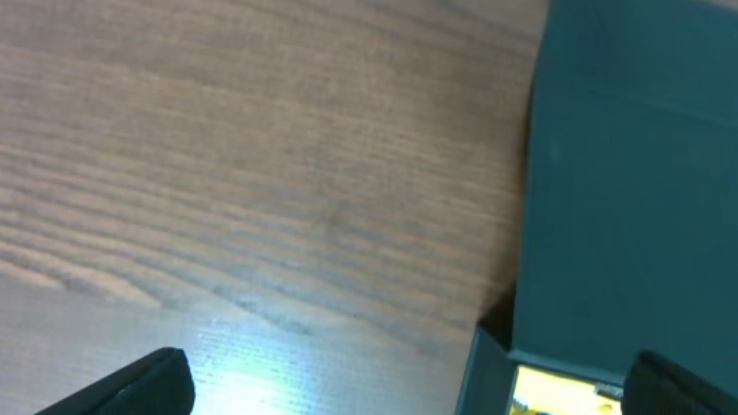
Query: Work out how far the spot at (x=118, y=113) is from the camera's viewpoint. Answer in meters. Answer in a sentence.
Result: Relative to the camera, the spot at (x=118, y=113) sits at a depth of 0.310 metres.
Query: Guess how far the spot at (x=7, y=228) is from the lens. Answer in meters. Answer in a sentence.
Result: By my estimate, the spot at (x=7, y=228) is 0.309 metres from the camera.
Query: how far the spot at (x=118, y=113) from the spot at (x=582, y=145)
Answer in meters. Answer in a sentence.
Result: From the spot at (x=118, y=113) to the spot at (x=582, y=145) it is 0.290 metres.
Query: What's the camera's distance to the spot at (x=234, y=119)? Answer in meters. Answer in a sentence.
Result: The spot at (x=234, y=119) lies at roughly 0.307 metres from the camera.
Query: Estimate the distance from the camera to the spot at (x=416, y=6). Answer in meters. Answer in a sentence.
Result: The photo places the spot at (x=416, y=6) at a depth of 0.306 metres.
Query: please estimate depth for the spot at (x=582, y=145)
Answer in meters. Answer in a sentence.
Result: The range from the camera to the spot at (x=582, y=145) is 0.274 metres.
